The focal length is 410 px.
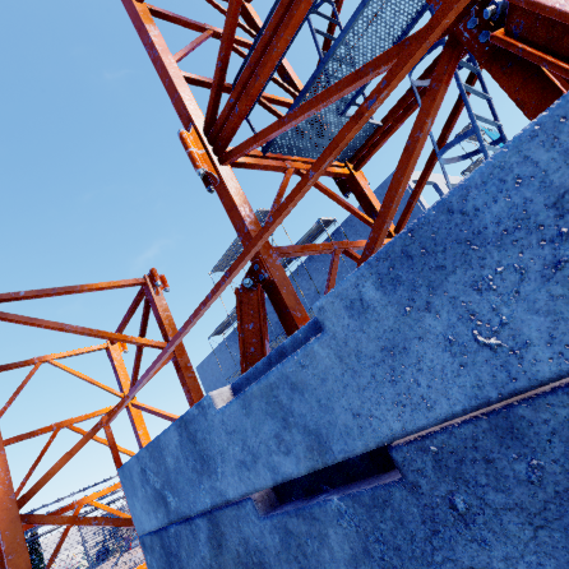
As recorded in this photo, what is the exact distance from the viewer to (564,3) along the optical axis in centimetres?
173

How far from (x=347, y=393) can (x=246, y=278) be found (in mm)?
2485

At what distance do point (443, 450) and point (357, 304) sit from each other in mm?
474

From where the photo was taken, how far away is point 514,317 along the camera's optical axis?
957 millimetres

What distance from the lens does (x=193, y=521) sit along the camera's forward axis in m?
2.28

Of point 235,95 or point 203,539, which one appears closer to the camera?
point 203,539

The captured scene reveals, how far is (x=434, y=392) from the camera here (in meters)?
1.12

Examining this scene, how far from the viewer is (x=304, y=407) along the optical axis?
1509 millimetres

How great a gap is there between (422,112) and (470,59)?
2.53m

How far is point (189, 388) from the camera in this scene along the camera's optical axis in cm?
558

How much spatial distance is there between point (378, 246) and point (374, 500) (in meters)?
1.92

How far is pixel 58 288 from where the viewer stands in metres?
5.36

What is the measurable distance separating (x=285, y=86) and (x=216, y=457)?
564 cm

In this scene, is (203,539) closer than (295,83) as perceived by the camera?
Yes

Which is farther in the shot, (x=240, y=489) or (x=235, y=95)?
(x=235, y=95)

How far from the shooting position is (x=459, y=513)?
1.11m

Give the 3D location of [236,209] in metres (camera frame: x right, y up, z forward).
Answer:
(-0.46, 0.71, 3.92)

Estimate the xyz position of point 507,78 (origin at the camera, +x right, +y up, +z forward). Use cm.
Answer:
(115, 107, 216)

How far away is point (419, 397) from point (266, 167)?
3.97 m

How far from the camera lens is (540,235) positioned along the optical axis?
0.90 m

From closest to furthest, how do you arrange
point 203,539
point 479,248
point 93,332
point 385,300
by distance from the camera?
point 479,248, point 385,300, point 203,539, point 93,332

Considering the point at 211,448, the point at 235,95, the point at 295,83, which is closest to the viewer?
the point at 211,448

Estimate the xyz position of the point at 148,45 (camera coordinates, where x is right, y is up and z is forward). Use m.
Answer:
(-1.58, 2.76, 4.75)
